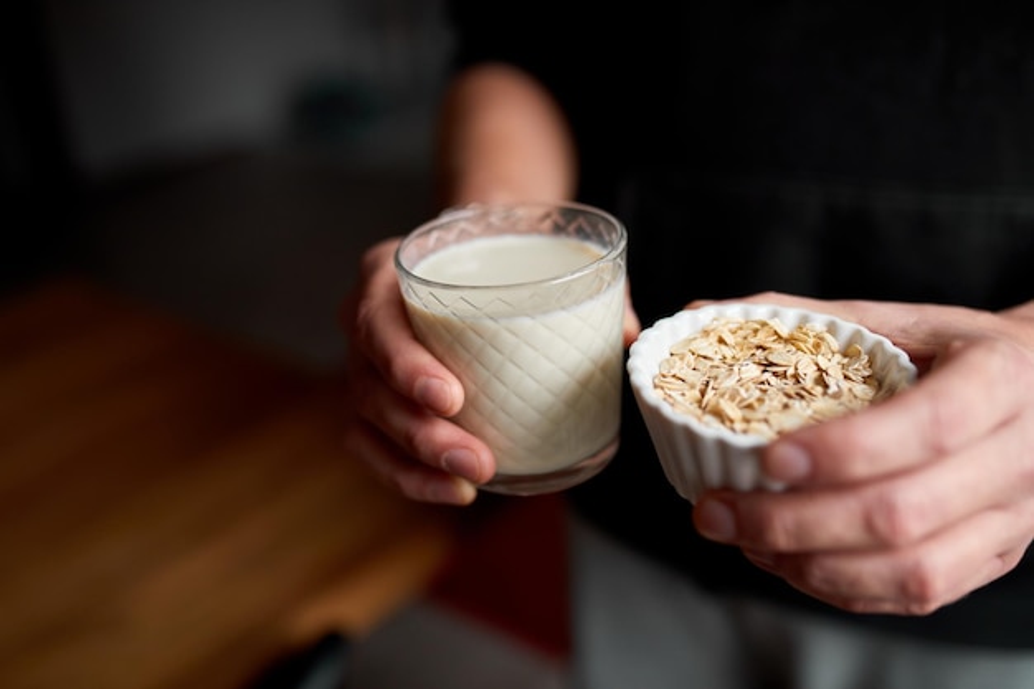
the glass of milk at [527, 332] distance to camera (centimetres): 46.6
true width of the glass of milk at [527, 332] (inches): 2.7
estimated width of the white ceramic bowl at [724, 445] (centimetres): 7.6
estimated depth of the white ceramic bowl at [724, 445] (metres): 0.406
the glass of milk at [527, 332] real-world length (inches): 4.0
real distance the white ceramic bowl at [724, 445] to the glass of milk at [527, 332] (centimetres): 8.9
